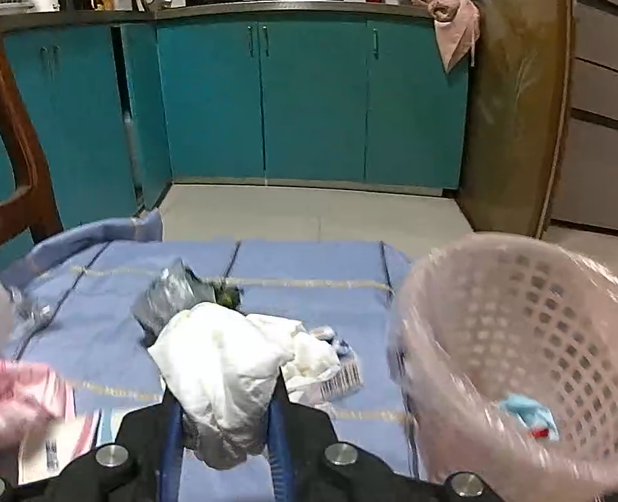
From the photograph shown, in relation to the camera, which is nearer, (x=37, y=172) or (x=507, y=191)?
(x=37, y=172)

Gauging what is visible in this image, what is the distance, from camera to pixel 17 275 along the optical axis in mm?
387

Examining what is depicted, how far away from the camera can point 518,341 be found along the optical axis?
16.78 inches

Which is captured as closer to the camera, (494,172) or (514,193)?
(514,193)

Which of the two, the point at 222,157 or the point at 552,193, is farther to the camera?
the point at 222,157

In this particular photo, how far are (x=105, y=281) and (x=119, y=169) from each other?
1044mm

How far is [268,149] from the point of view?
5.623 feet

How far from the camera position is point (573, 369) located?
1.246 ft

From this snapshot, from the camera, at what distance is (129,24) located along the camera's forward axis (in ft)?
3.92

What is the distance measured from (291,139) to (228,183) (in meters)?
0.35

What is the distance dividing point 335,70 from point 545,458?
1.58 m

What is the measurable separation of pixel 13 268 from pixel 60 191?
0.69 m

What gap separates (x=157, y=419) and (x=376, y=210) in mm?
1583

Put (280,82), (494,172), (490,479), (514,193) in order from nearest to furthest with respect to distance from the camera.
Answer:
1. (490,479)
2. (514,193)
3. (494,172)
4. (280,82)

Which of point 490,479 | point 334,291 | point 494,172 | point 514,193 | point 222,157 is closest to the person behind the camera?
point 490,479

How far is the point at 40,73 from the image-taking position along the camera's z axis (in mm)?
812

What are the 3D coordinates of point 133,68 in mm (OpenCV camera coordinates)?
(-583, -649, 1262)

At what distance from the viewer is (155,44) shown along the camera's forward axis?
146.8cm

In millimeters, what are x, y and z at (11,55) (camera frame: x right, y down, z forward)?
(-644, -463, 688)

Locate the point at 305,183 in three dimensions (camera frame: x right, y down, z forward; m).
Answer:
(-0.009, -0.291, 1.778)

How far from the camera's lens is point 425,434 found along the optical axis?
10.03 inches

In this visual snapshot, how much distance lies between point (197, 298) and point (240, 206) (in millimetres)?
1354

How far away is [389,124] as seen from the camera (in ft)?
5.34
